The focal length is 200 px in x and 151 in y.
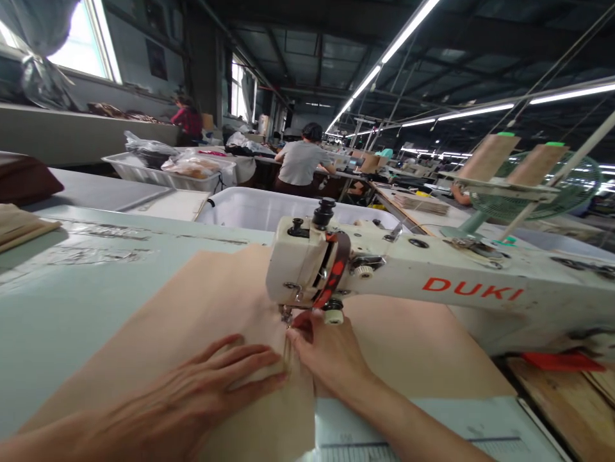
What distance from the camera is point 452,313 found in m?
0.315

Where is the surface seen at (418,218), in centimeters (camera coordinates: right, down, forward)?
(72.2, -11.2, 126.6)

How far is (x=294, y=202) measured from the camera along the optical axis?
1185mm

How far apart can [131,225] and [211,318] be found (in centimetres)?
37.6

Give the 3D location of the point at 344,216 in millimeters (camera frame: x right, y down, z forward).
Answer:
(232, -123, 1212)

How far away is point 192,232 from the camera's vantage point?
0.497 m

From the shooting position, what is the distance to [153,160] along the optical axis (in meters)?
1.325

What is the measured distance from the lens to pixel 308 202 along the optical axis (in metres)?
1.187

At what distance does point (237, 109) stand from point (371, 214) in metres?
7.951

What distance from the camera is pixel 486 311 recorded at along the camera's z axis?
261 mm

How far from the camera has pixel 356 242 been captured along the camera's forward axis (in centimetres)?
18.2

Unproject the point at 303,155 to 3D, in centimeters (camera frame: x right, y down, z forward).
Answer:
(-3.3, -79.4, 156.0)

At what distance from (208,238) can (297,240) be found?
1.249 feet

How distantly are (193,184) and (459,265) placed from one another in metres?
1.504

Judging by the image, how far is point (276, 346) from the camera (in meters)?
0.267

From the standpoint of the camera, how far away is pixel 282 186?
183.5 cm
